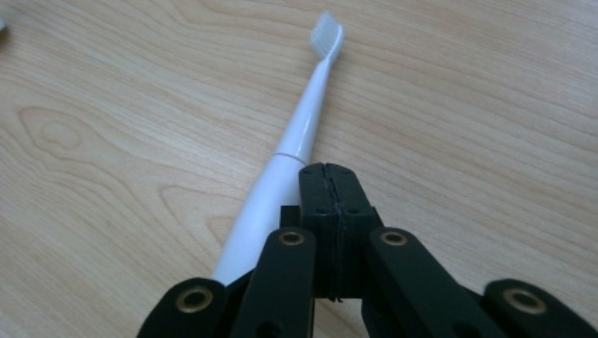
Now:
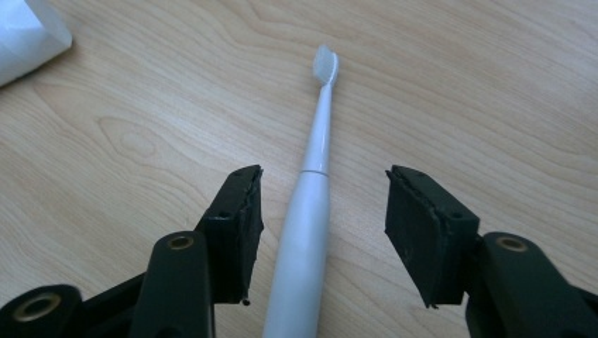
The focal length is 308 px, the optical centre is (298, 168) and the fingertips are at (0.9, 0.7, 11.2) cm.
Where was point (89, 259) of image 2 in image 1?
out of view
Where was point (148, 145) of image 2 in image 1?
[73, 136]
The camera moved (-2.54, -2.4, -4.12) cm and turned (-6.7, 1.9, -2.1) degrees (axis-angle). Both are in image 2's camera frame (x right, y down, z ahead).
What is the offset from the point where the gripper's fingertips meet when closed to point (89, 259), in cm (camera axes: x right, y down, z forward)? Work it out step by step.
Same point in image 1: out of view, so can't triangulate
Depth ~ 16.8 cm
Right of the camera = (x - centre x) * depth / focal length = (89 - 298) * 16.8 / 308 = -11.4 cm
Down from the camera = (y - centre y) * depth / focal length = (259 - 168) * 16.8 / 308 = 5.0 cm
Offset = (right, down, depth) - fingertips = (-11.4, 5.0, 16.8) - (0.9, 0.7, 11.2) = (-12.3, 4.3, 5.6) cm
Is that point where the fingertips would close? no
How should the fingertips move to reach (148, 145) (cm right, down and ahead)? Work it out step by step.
Same point in image 1: (73, 136)
Lens distortion: small
Without the rotation = (73, 136) rotated by (6.7, -1.9, 2.1) degrees = (54, 89)
Shift in x = 54 - 148 = -94 px
Pixels from centre = 54 - 298 = -244 px
Depth = (focal length * move right - pixels from centre * move ahead) / shift = (308 * (-2.54) - (-244) * (-4.12)) / (-94) = (-782.32 - 1005.28) / (-94) = -1787.6 / (-94) = 19.0 cm
Right of the camera = (x - centre x) * depth / focal length = (148 - 298) * 19.0 / 308 = -9.3 cm
Down from the camera = (y - centre y) * depth / focal length = (145 - 168) * 19.0 / 308 = -1.4 cm
Offset = (right, down, depth) - fingertips = (-9.3, -1.4, 19.0) - (0.9, 0.7, 11.2) = (-10.2, -2.1, 7.8) cm
Is that point where the fingertips would close? no
